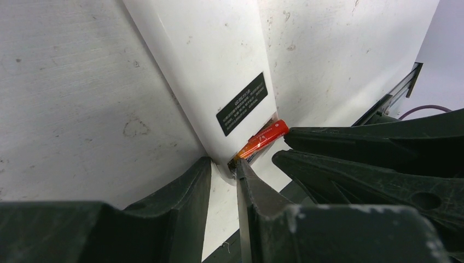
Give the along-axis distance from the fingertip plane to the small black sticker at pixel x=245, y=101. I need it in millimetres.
13mm

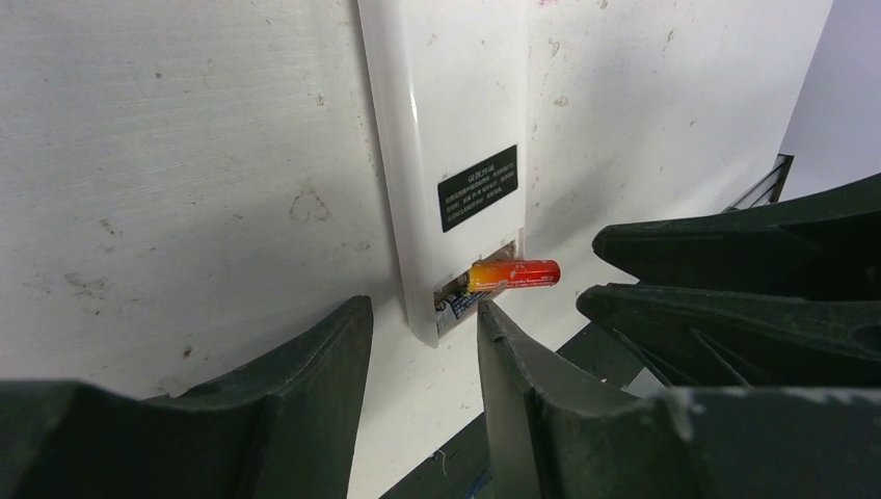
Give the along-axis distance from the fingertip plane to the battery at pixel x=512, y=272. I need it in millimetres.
21mm

